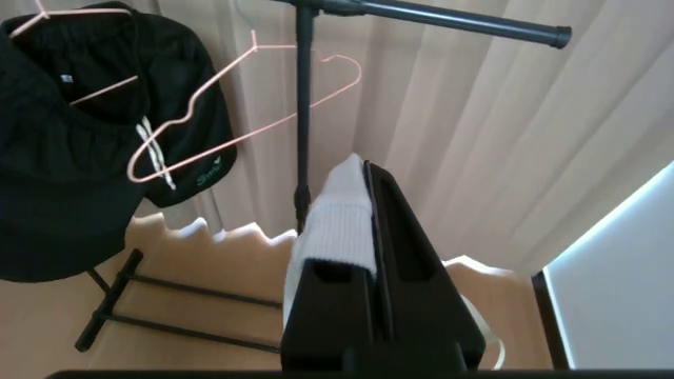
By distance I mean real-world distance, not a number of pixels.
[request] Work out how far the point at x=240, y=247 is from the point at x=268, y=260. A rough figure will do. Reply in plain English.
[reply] The distance from the point at x=240, y=247 to the point at x=268, y=260 is 14 centimetres.
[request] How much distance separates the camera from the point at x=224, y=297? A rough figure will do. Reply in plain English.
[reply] The estimated depth of the point at x=224, y=297 from the camera is 134 centimetres.
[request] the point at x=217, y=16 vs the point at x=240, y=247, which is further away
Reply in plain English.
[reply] For the point at x=217, y=16 versus the point at x=240, y=247, the deeper object is the point at x=240, y=247.
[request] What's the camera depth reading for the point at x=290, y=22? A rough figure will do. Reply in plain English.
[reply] The camera is separated from the point at x=290, y=22 by 84 centimetres.
